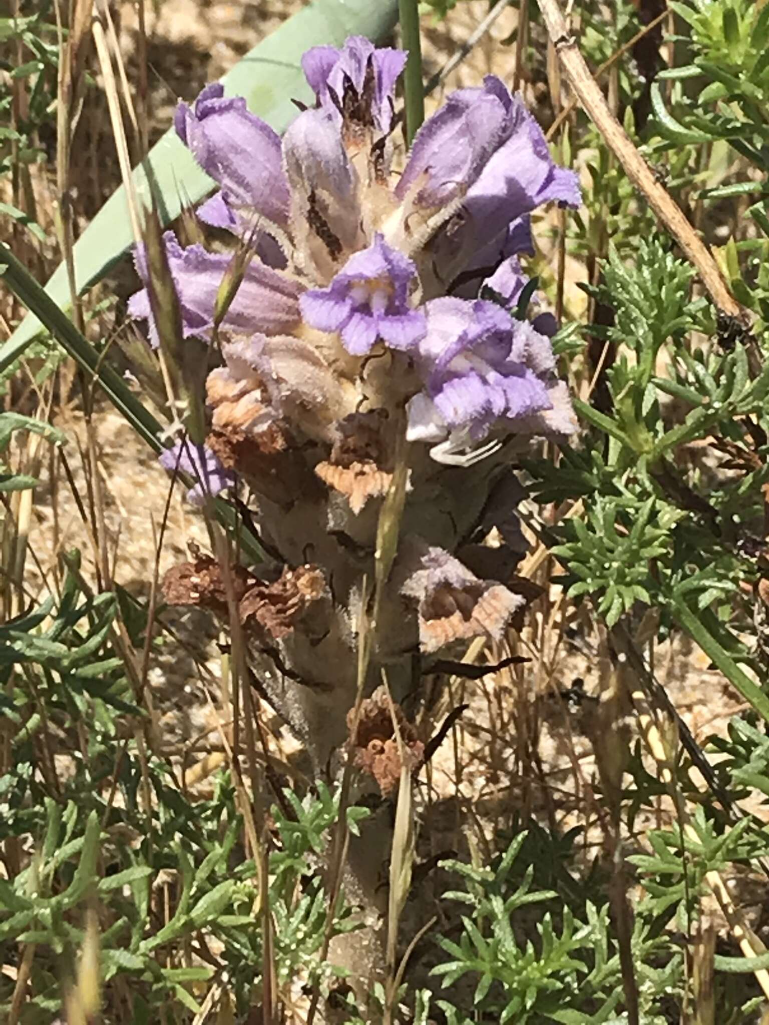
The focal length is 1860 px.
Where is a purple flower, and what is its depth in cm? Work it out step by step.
Location: (481, 171)
Edge pixels: (438, 276), (518, 97)
Span in pixels = √((518 - 438)² + (276 - 97)²) = 196 px
Real span ≈ 2.4 cm
Depth = focal length · real span / span in pixels = 1860 · 2.4 / 196 = 22.8 cm
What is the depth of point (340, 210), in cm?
22.5
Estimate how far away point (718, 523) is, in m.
0.259
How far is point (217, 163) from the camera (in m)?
0.230
